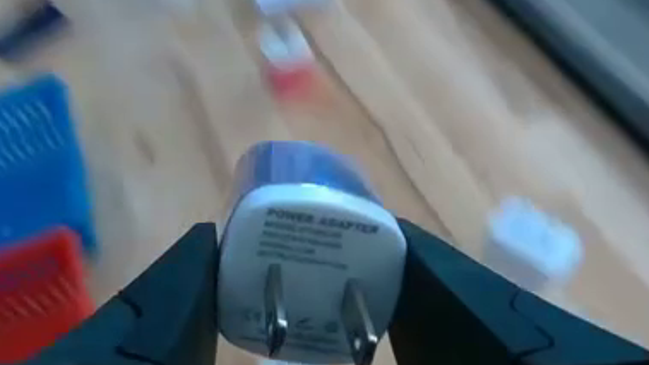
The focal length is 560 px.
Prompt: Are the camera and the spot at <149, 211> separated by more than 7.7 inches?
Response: yes

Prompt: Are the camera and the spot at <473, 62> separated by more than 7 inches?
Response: yes

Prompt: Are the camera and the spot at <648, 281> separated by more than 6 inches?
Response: yes

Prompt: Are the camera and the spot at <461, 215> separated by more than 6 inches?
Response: yes

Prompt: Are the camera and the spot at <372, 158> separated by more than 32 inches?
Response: no

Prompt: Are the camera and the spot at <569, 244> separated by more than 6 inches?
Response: yes

